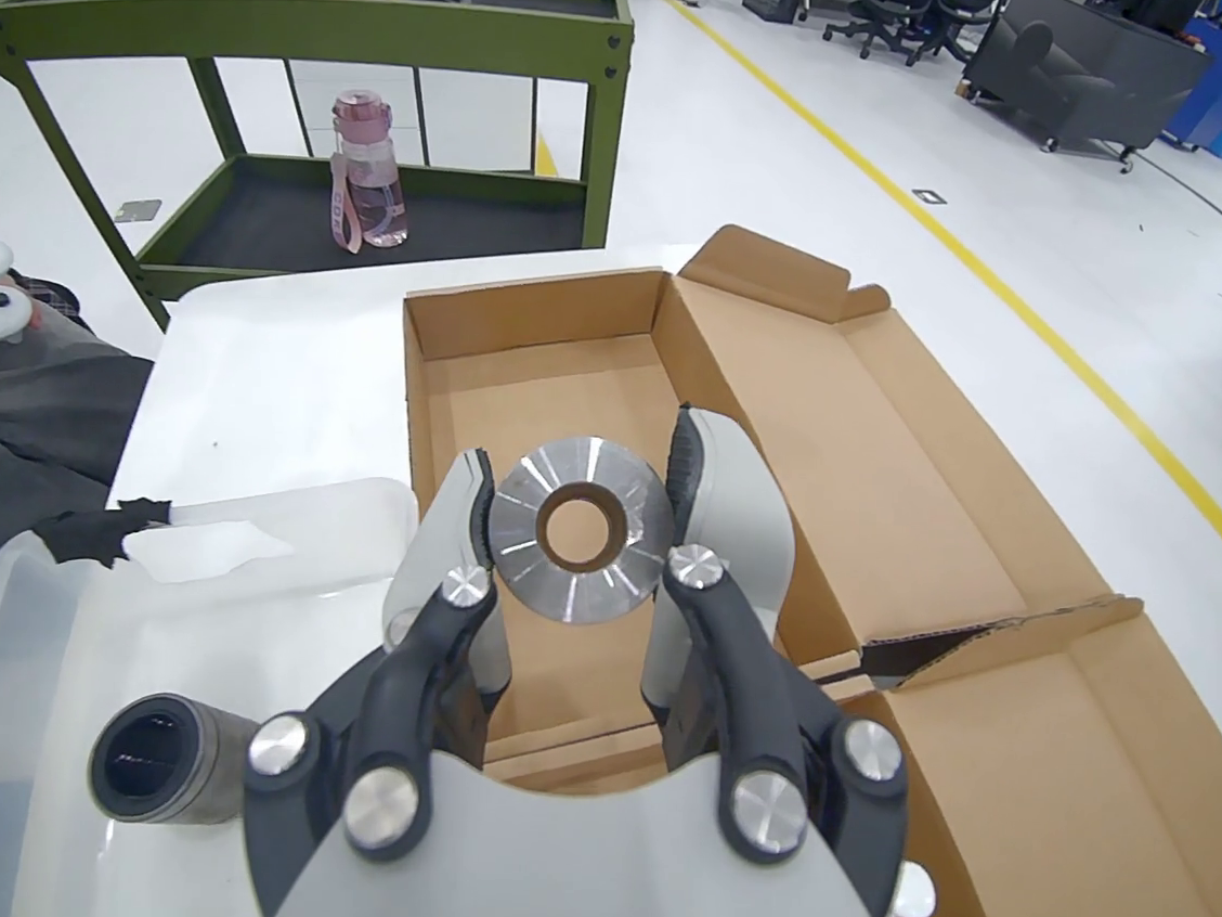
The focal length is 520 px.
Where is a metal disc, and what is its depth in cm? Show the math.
Position in the image: (599, 472)
Edge pixels: (580, 437), (580, 622)
Size in pixels = 622 - 437 = 185 px
Real size ≈ 4.1 cm
Distance = focal length · real size / size in pixels = 520 · 4.1 / 185 = 11.5 cm
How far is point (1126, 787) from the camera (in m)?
0.276
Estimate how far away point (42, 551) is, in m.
0.242
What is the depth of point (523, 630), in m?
0.319
